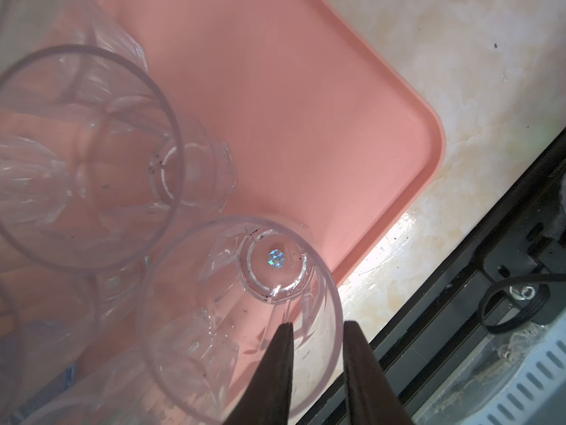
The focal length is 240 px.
### How long is a straight line from the fingertips to the pink tray @ (x=303, y=110)?
A) 0.081m
B) 0.143m
C) 0.253m
B

